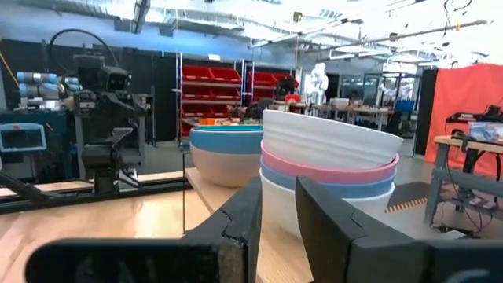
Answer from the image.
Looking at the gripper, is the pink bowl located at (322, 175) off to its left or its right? Right.
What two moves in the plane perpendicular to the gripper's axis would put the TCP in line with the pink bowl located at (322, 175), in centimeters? Right: 4.9 centimeters, down: 4.5 centimeters.
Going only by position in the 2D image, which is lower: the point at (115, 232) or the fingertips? The point at (115, 232).
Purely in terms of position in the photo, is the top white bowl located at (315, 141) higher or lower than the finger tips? Higher.
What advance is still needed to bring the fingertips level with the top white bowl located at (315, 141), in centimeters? Roughly 10.6 centimeters.
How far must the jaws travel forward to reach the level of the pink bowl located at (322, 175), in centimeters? Roughly 9.6 centimeters.
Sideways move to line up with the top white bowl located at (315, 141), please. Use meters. Right: 0.042 meters.
